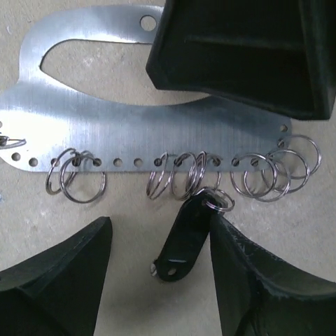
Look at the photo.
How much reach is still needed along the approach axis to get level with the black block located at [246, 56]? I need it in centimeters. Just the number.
1.5
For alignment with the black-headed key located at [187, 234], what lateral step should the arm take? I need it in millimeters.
right 13
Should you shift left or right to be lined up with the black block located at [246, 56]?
right
